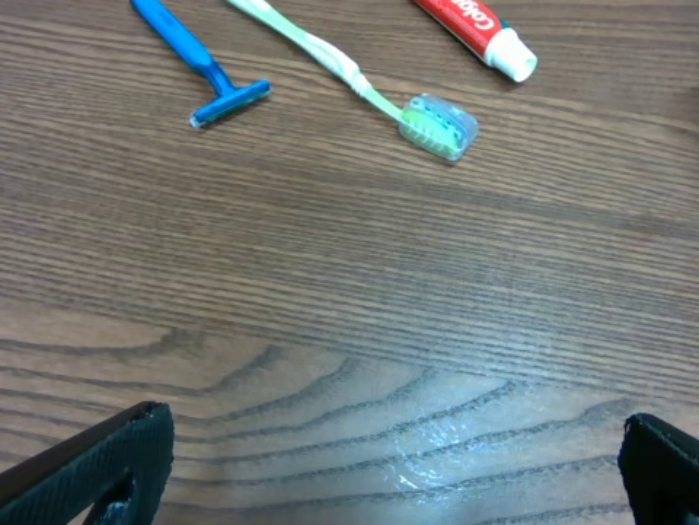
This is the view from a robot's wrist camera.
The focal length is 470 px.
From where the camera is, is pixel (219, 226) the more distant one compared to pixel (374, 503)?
yes

